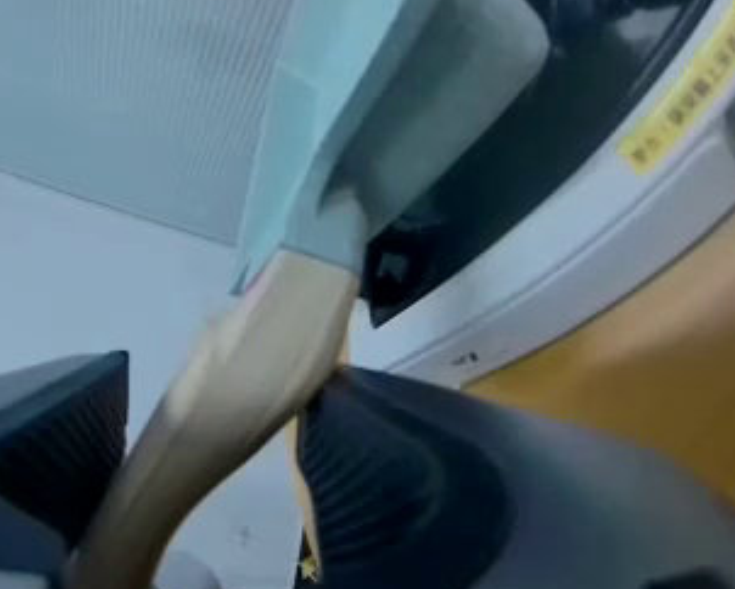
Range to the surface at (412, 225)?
18.6 centimetres
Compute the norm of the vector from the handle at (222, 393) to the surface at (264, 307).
2.1 centimetres
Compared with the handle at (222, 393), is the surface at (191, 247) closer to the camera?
No
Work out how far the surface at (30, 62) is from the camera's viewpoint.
55.7 centimetres
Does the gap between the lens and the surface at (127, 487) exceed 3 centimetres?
Yes
